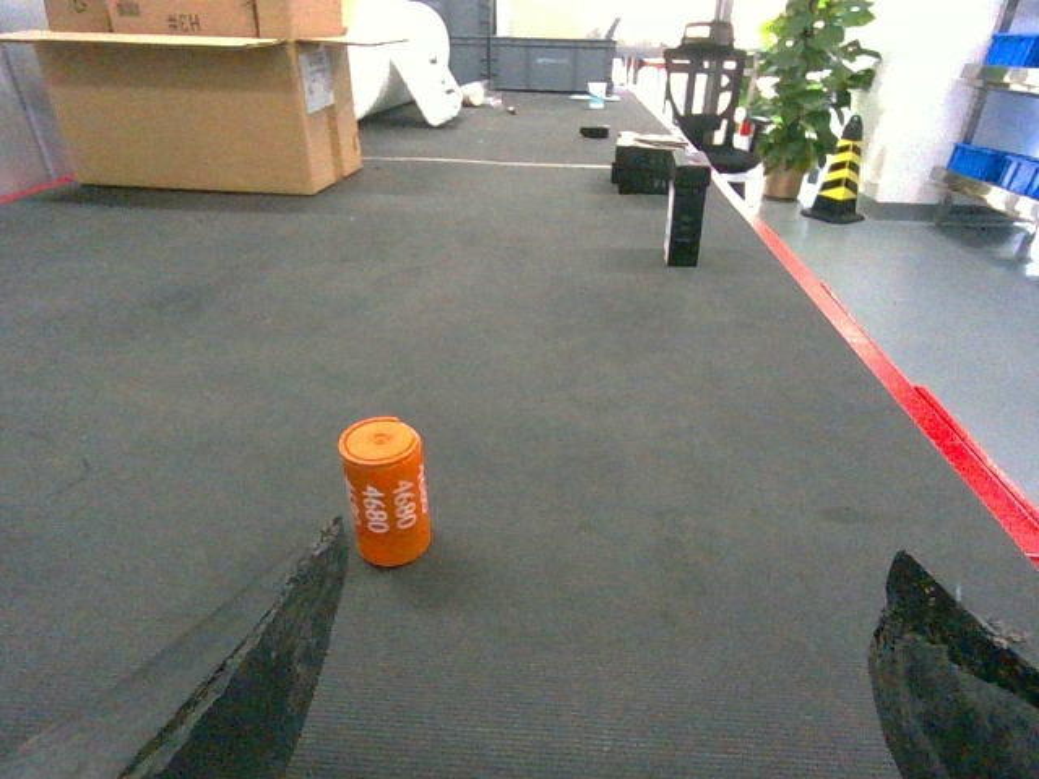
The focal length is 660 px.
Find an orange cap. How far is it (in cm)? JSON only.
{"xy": [385, 490], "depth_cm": 36.1}
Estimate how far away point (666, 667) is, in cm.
33.9
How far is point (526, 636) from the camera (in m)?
0.353
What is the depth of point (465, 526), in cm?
42.6
